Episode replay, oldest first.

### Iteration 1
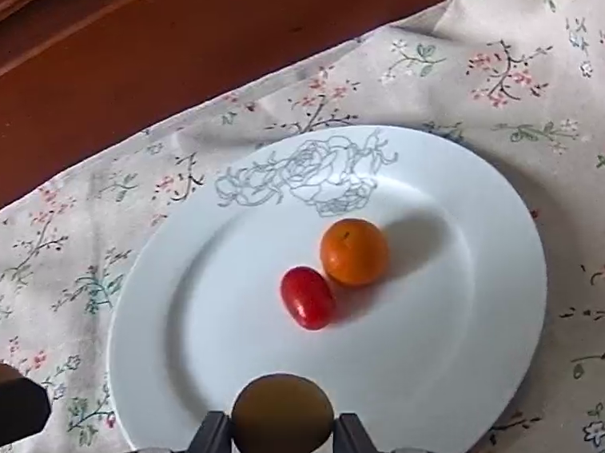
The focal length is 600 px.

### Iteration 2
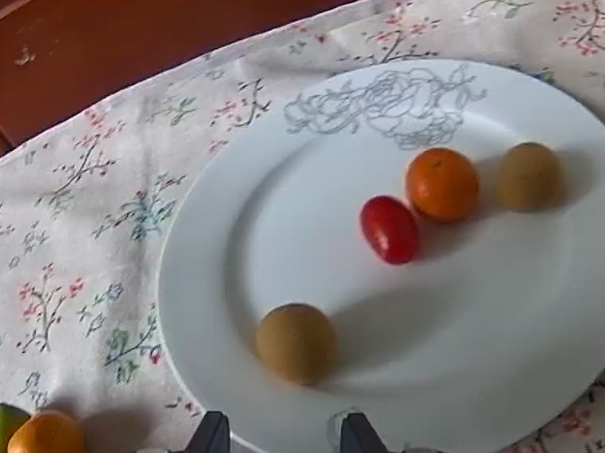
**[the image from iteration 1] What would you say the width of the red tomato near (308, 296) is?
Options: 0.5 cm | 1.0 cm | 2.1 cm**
2.1 cm

